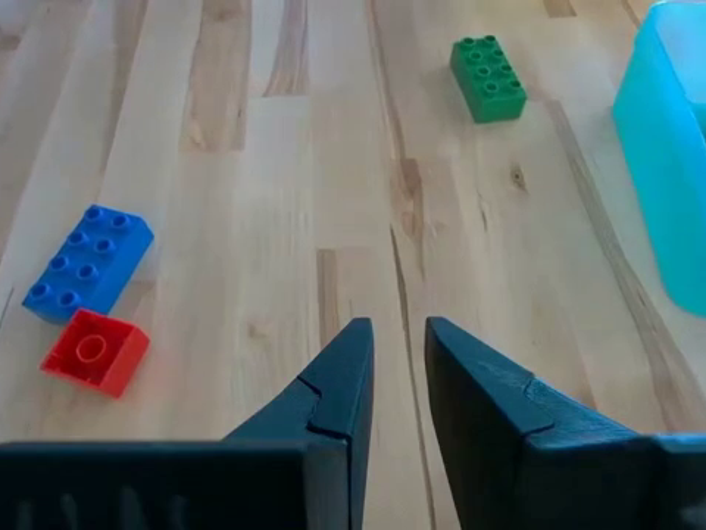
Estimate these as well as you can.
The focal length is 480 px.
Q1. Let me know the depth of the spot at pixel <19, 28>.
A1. 37.9 centimeters.

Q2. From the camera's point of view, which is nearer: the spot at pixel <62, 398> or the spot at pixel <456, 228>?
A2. The spot at pixel <62, 398>.

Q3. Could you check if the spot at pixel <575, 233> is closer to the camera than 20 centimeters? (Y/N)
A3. N.

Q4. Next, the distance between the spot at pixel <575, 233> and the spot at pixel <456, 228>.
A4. 7.0 centimeters.

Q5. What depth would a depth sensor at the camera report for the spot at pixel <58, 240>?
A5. 27.6 centimeters.

